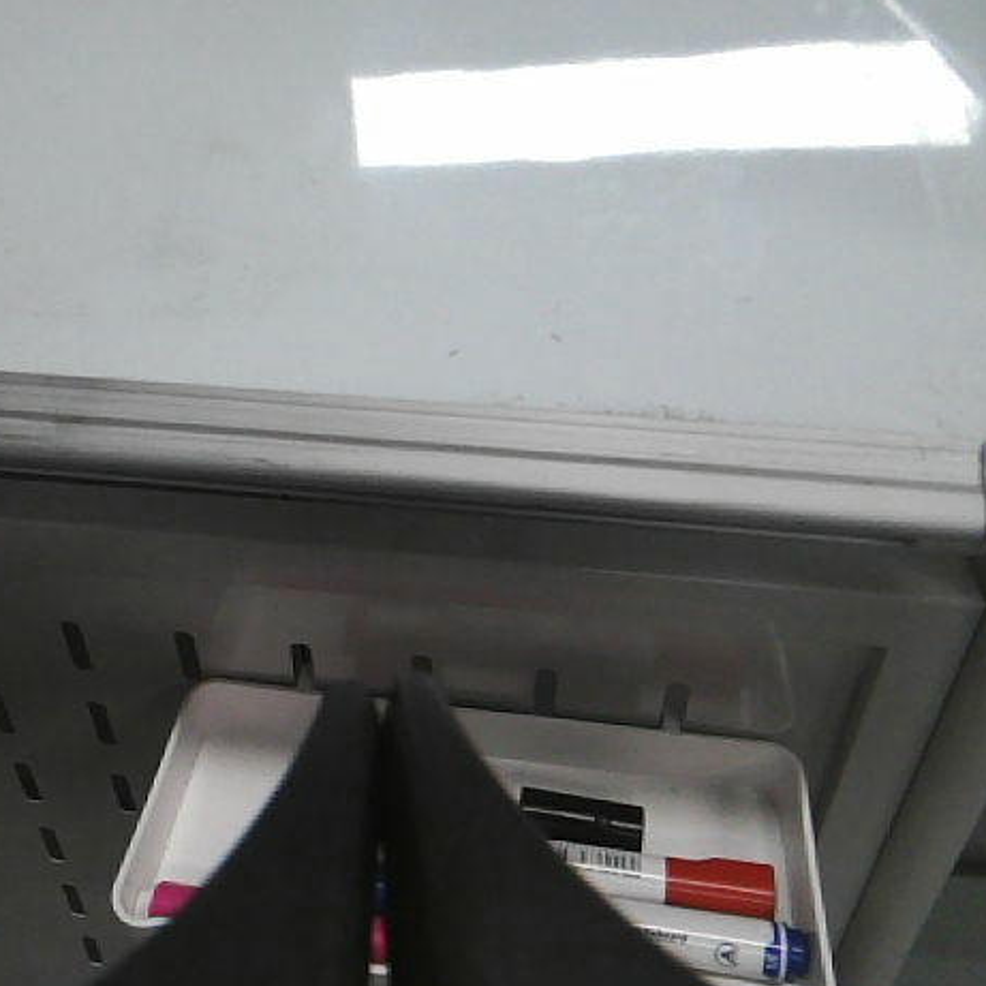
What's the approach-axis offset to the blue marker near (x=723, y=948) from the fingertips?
0.130 m or so.
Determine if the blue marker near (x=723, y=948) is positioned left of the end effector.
No.
